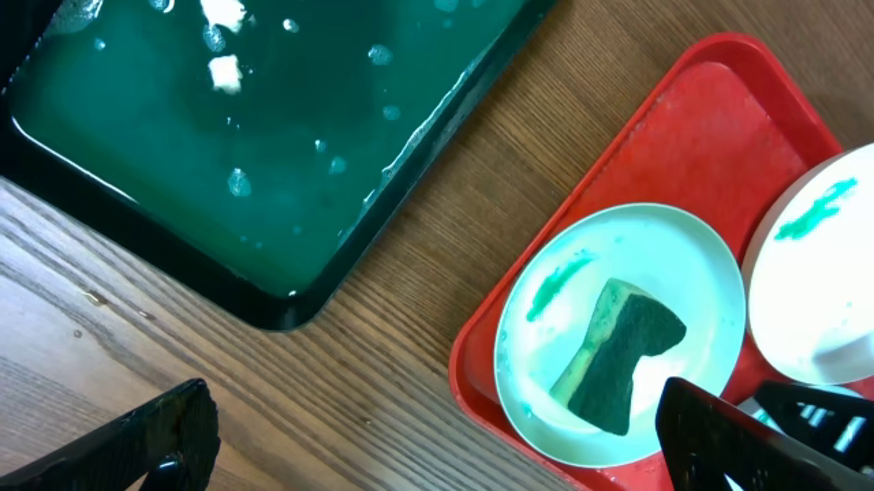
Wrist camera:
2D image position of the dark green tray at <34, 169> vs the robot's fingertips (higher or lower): Higher.
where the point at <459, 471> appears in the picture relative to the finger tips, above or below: Below.
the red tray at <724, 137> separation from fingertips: 302mm.
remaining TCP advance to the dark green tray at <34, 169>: 130mm.
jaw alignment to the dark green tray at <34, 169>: 189mm to the left, 14mm up.
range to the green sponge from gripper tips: 224mm.
